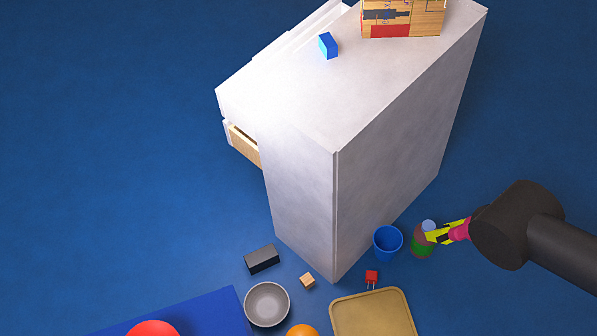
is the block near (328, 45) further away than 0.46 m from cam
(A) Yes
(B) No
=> (A)
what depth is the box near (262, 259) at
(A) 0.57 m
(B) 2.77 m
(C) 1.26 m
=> (C)
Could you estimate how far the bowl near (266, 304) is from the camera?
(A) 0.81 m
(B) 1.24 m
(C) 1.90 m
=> (B)
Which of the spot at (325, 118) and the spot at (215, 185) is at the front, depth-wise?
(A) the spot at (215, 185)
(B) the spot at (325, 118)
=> (B)
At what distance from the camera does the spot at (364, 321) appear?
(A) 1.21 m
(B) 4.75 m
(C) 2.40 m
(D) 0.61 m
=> (A)
